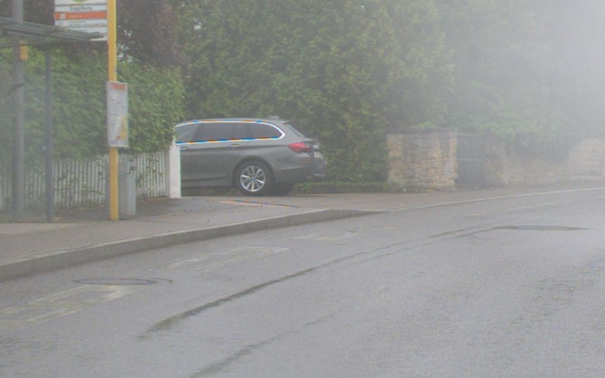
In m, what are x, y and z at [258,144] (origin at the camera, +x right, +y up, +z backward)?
(-0.81, 0.82, -42.10)

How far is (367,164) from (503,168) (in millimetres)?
4473

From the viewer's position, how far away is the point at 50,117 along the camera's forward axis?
30531 mm

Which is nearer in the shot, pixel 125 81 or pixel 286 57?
pixel 125 81

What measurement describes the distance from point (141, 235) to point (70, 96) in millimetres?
6639

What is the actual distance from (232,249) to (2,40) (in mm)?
5356

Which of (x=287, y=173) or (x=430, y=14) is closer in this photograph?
(x=287, y=173)

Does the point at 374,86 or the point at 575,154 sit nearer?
the point at 374,86

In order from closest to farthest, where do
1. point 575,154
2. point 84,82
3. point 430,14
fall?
1. point 84,82
2. point 430,14
3. point 575,154

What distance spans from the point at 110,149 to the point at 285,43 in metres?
16.0

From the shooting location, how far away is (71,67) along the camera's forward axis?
3150cm

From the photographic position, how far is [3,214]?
29.0m

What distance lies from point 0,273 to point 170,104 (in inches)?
545

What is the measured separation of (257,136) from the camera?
138ft

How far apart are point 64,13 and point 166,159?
3853 mm

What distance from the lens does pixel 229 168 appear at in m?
42.2

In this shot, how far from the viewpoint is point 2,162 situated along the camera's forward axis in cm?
2961

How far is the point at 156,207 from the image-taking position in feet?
99.3

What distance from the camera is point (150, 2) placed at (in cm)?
3443

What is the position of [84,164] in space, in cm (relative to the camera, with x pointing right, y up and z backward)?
(-307, 35, -3231)

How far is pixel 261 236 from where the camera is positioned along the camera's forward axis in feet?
91.8

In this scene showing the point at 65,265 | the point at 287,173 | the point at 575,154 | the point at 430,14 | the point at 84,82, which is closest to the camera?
the point at 65,265

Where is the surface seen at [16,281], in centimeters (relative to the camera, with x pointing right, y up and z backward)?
(-259, -83, -2085)
